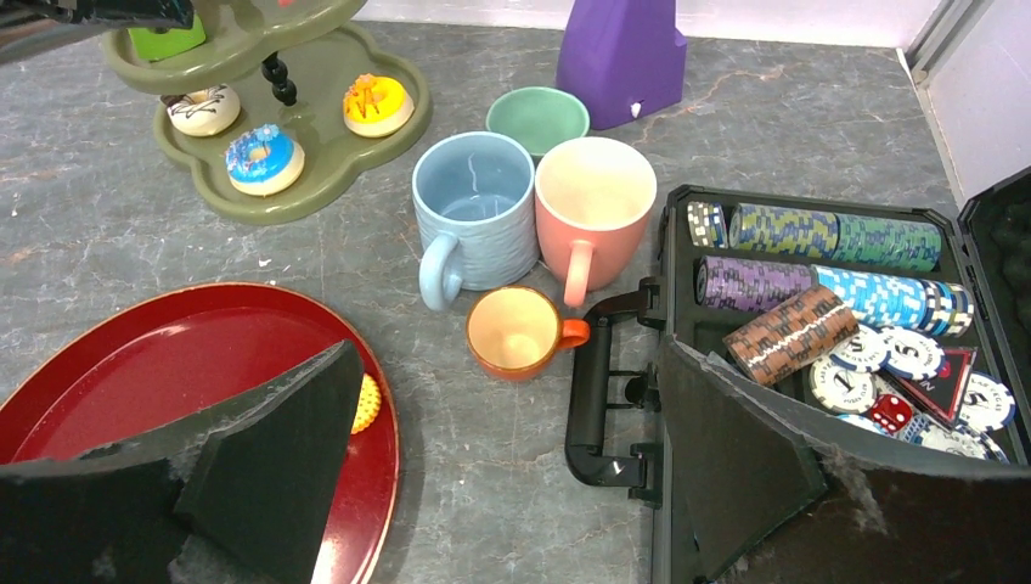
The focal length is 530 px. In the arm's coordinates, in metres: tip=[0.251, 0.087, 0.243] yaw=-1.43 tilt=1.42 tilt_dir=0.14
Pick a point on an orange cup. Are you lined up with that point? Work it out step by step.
Orange cup: pixel (517, 329)
Where the gripper would land if lowered straight down: (526, 497)
Offset right in the image: about -0.003 m
Offset up in the image: about 0.099 m
Image right, in the arm's axes = (cos(yaw), sin(yaw)) = (cos(-1.43), sin(-1.43)) = (0.140, -0.990)
Image up, in the arm's axes = (-sin(yaw), cos(yaw)) = (0.990, 0.140)
Move = offset right * image right + offset up * image up = -0.003 * (0.140, -0.990) + 0.099 * (0.990, 0.140) = (0.098, 0.017) m
Goal = tip + move = (0.251, 0.087) + (0.098, 0.017) = (0.349, 0.104) m
Distance to move = sqrt(0.098^2 + 0.017^2) = 0.099 m
Lined up (within 0.02 m)? 0.099 >= 0.02, so no
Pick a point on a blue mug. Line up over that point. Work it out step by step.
Blue mug: pixel (474, 169)
Where the gripper would land if lowered straight down: (526, 497)
Offset right in the image: about -0.036 m
Offset up in the image: about 0.242 m
Image right, in the arm's axes = (cos(yaw), sin(yaw)) = (cos(-1.43), sin(-1.43)) = (0.140, -0.990)
Image up, in the arm's axes = (-sin(yaw), cos(yaw)) = (0.990, 0.140)
Move = offset right * image right + offset up * image up = -0.036 * (0.140, -0.990) + 0.242 * (0.990, 0.140) = (0.235, 0.070) m
Goal = tip + move = (0.251, 0.087) + (0.235, 0.070) = (0.486, 0.157) m
Distance to move = sqrt(0.235^2 + 0.070^2) = 0.245 m
Lined up before the move (within 0.02 m)? 0.245 >= 0.02, so no
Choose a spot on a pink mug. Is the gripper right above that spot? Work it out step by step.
Pink mug: pixel (596, 183)
Where the gripper would land if lowered straight down: (526, 497)
Offset right in the image: about 0.056 m
Offset up in the image: about 0.200 m
Image right, in the arm's axes = (cos(yaw), sin(yaw)) = (cos(-1.43), sin(-1.43)) = (0.140, -0.990)
Image up, in the arm's axes = (-sin(yaw), cos(yaw)) = (0.990, 0.140)
Move = offset right * image right + offset up * image up = 0.056 * (0.140, -0.990) + 0.200 * (0.990, 0.140) = (0.206, -0.027) m
Goal = tip + move = (0.251, 0.087) + (0.206, -0.027) = (0.457, 0.060) m
Distance to move = sqrt(0.206^2 + (-0.027)^2) = 0.208 m
Lined up (within 0.02 m)? 0.208 >= 0.02, so no
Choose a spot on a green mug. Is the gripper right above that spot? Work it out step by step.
Green mug: pixel (535, 114)
Where the gripper would land if lowered straight down: (526, 497)
Offset right in the image: about 0.015 m
Offset up in the image: about 0.322 m
Image right, in the arm's axes = (cos(yaw), sin(yaw)) = (cos(-1.43), sin(-1.43)) = (0.140, -0.990)
Image up, in the arm's axes = (-sin(yaw), cos(yaw)) = (0.990, 0.140)
Move = offset right * image right + offset up * image up = 0.015 * (0.140, -0.990) + 0.322 * (0.990, 0.140) = (0.321, 0.030) m
Goal = tip + move = (0.251, 0.087) + (0.321, 0.030) = (0.572, 0.117) m
Distance to move = sqrt(0.321^2 + 0.030^2) = 0.322 m
Lined up (within 0.02 m)? 0.322 >= 0.02, so no
